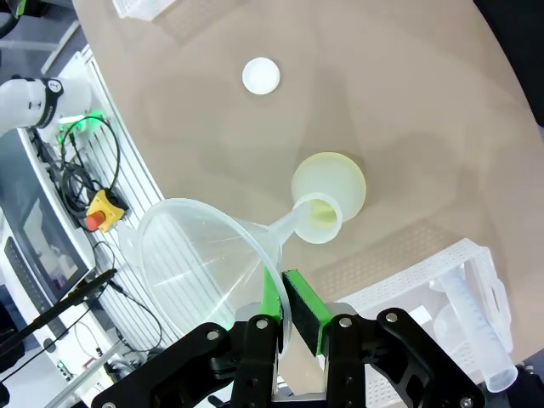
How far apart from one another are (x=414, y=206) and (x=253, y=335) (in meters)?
0.38

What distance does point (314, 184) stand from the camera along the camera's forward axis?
1.398ft

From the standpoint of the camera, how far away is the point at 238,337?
0.10 meters

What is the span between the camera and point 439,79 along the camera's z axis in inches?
14.11

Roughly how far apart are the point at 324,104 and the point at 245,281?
0.31 meters

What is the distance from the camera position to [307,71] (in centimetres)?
40.2

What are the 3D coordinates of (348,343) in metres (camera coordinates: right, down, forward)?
(0.024, 0.043, 0.090)

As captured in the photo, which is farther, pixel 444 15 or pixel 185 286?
pixel 444 15

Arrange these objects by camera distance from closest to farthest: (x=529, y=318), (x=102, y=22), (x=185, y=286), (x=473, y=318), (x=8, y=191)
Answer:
(x=185, y=286) < (x=473, y=318) < (x=529, y=318) < (x=102, y=22) < (x=8, y=191)

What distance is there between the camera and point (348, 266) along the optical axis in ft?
1.50

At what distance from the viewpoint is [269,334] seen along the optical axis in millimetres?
96

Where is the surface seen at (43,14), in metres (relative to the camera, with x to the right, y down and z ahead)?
(-1.774, -1.494, 1.528)

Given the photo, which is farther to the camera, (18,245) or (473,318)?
(18,245)

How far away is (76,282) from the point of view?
756mm

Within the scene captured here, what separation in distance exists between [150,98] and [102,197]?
1.033ft

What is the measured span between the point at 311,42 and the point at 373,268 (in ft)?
1.14

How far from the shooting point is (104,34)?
465 mm

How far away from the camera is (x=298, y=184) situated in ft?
1.42

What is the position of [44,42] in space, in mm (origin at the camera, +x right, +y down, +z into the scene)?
(-1674, -1210, 1552)

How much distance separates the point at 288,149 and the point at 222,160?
0.346ft

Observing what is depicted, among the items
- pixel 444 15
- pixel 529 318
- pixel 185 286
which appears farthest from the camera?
pixel 529 318

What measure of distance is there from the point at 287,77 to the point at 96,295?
2.770 feet
